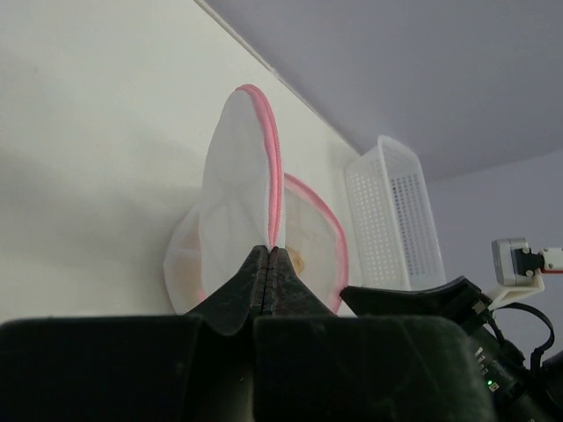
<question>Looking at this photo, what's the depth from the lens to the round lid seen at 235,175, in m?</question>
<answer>About 0.177 meters.</answer>
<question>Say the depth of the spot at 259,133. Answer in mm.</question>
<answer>165 millimeters.</answer>
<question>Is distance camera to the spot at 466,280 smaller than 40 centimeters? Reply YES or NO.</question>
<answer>YES</answer>
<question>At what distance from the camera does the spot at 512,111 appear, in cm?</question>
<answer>It's 69.0 centimeters away.</answer>
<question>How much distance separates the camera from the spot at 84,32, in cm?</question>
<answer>Roughly 34.8 centimeters from the viewpoint.</answer>
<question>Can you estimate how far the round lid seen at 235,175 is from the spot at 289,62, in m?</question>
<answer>Estimated: 0.522 meters.</answer>
